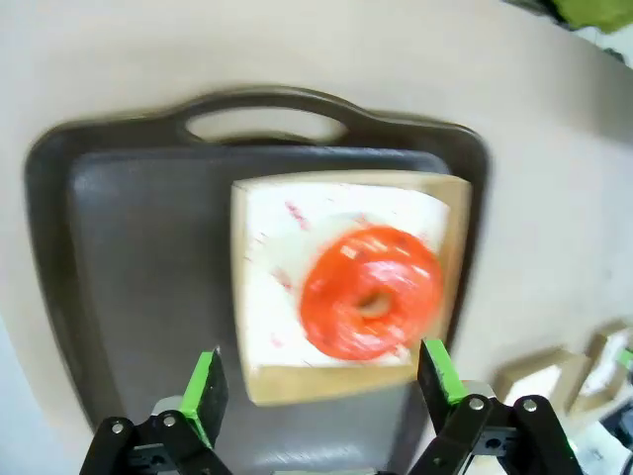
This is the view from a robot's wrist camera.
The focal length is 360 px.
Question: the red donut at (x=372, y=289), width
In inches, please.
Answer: 3.5 inches.

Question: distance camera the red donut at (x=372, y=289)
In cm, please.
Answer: 20.6 centimetres.

